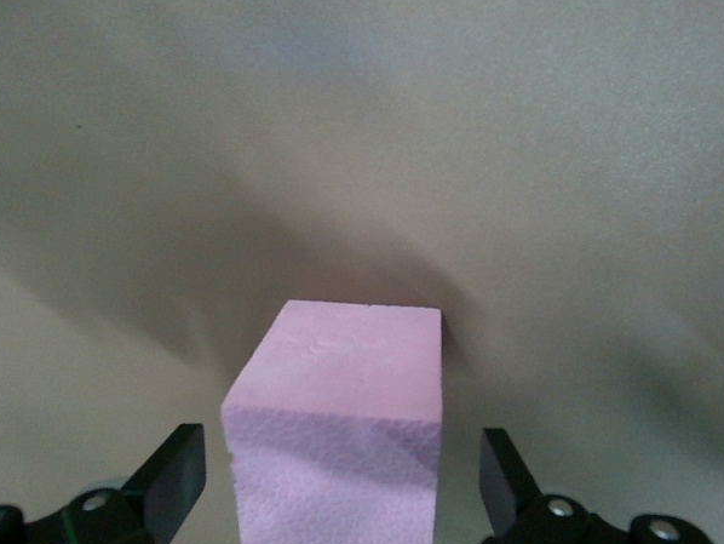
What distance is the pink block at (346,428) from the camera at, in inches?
It's 4.7 inches away.
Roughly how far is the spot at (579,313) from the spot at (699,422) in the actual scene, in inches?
roughly 2.7 inches
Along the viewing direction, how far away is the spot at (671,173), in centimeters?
It's 14.4 centimeters away.
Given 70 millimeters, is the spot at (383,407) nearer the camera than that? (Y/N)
N
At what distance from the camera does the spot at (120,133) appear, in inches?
It's about 6.5 inches away.
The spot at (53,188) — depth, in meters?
0.177 meters, roughly.
